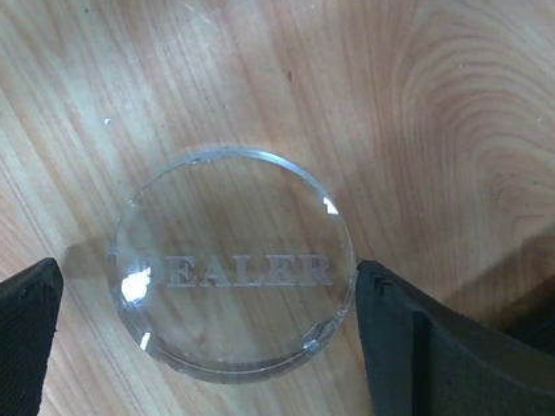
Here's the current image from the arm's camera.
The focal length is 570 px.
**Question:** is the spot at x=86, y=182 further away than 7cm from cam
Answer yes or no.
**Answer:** Yes.

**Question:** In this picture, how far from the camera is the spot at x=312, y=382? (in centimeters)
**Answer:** About 16.4cm.

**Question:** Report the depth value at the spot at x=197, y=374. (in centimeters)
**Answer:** About 16.2cm.

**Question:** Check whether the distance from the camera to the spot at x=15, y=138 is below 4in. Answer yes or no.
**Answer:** No.

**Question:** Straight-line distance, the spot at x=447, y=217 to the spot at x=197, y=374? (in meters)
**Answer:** About 0.081m.

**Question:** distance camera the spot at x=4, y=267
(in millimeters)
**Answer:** About 150mm.

